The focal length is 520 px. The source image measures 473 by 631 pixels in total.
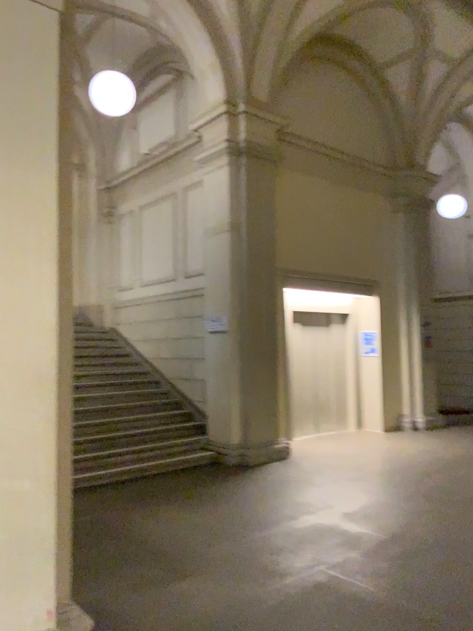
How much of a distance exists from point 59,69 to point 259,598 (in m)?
3.07

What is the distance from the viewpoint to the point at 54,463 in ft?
7.66

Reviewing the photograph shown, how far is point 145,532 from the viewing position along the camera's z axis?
13.8 feet

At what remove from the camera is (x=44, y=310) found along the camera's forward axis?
2.36m

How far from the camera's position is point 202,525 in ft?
14.3

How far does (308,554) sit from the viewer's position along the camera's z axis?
376 centimetres

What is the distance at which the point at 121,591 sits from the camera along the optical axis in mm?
3203

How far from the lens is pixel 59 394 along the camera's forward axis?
2373 millimetres

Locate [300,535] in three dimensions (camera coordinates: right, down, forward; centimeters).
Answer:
(50, 175, 413)

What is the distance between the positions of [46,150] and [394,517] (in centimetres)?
396

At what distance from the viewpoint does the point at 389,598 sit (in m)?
3.10

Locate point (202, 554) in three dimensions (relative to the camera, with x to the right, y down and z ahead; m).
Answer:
(-0.25, 1.73, 3.76)

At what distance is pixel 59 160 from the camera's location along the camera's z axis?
244 cm

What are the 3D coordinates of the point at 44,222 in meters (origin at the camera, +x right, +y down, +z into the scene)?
(-0.88, -0.42, 2.38)

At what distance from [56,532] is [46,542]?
0.18 ft
